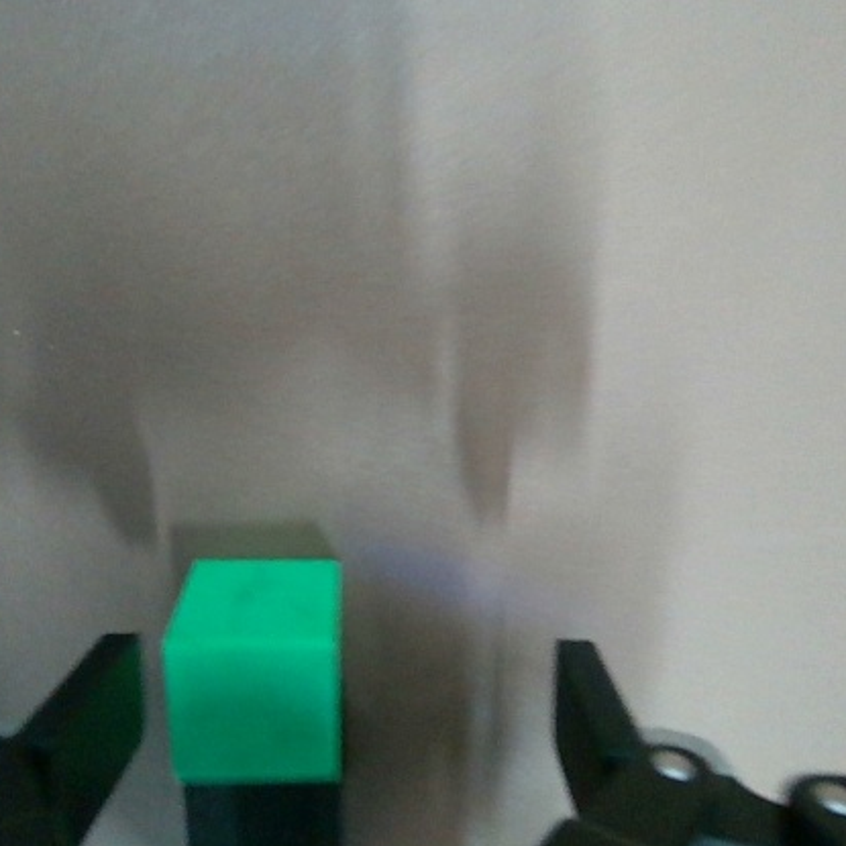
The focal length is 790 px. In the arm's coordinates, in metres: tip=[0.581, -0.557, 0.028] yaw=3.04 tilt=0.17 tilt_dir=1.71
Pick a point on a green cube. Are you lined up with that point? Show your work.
Green cube: pixel (255, 671)
Going straight down, the gripper lands at: (350, 696)
Offset right in the picture ≈ -0.016 m
Offset up in the picture ≈ 0.016 m
Picture right, in the arm's axes = (cos(yaw), sin(yaw)) = (cos(3.04), sin(3.04)) = (-0.995, 0.101)
Picture up, in the arm's axes = (-sin(yaw), cos(yaw)) = (-0.101, -0.995)
Move = offset right × picture right + offset up × picture up = -0.016 × (-0.995, 0.101) + 0.016 × (-0.101, -0.995) = (0.014, -0.018) m
Target = tip + move = (0.581, -0.557) + (0.014, -0.018) = (0.595, -0.575) m
Distance to move = √(0.014² + (-0.018)²) = 0.023 m
Lined up (within 0.02 m)? 0.023 ≥ 0.02, so no
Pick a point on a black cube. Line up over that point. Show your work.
Black cube: pixel (261, 828)
Going straight down, the gripper lands at: (350, 696)
Offset right in the picture ≈ -0.025 m
Offset up in the picture ≈ -0.054 m
Picture right, in the arm's axes = (cos(yaw), sin(yaw)) = (cos(3.04), sin(3.04)) = (-0.995, 0.101)
Picture up, in the arm's axes = (-sin(yaw), cos(yaw)) = (-0.101, -0.995)
Move = offset right × picture right + offset up × picture up = -0.025 × (-0.995, 0.101) + (-0.054) × (-0.101, -0.995) = (0.030, 0.051) m
Target = tip + move = (0.581, -0.557) + (0.030, 0.051) = (0.611, -0.506) m
Distance to move = √(0.030² + 0.051²) = 0.059 m
Lined up before moving (within 0.02 m)? 0.059 ≥ 0.02, so no
